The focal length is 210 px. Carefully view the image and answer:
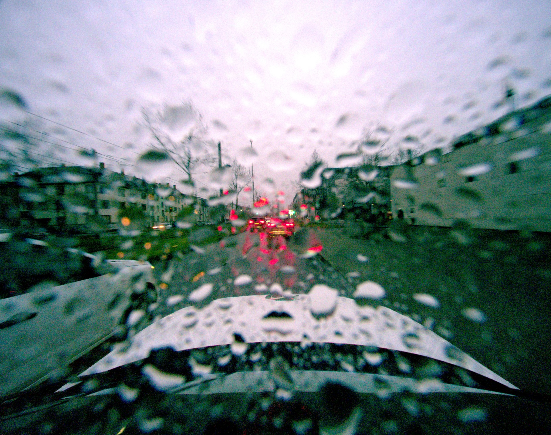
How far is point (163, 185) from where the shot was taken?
2803cm

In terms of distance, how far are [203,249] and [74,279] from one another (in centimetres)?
848

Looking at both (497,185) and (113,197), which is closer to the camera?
(497,185)

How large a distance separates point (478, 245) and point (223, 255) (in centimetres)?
978

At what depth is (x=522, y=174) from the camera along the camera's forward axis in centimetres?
1055

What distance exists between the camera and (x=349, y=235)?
45.8 ft

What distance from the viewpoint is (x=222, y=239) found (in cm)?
1478

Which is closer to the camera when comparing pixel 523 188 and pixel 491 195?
pixel 523 188

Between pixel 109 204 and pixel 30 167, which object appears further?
pixel 109 204

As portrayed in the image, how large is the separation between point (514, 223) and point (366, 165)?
822 centimetres

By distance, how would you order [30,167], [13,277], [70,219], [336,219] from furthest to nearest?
[336,219], [70,219], [30,167], [13,277]

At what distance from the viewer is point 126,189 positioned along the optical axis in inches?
1973

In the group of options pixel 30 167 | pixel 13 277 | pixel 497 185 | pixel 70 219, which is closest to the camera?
pixel 13 277

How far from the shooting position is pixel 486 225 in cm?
1254

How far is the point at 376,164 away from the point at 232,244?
10198 millimetres

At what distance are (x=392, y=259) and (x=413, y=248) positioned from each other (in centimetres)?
225

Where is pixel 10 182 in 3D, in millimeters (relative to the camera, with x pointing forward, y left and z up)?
(43108, 56227, 6997)

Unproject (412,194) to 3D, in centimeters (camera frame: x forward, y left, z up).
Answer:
(1950, -1261, 205)

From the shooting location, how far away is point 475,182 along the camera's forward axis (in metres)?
13.2

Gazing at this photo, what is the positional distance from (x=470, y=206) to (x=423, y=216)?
15.0 feet

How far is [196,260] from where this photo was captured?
737 centimetres

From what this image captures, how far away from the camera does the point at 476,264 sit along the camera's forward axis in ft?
17.4

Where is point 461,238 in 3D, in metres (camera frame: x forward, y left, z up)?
(9.87, -8.71, -1.04)
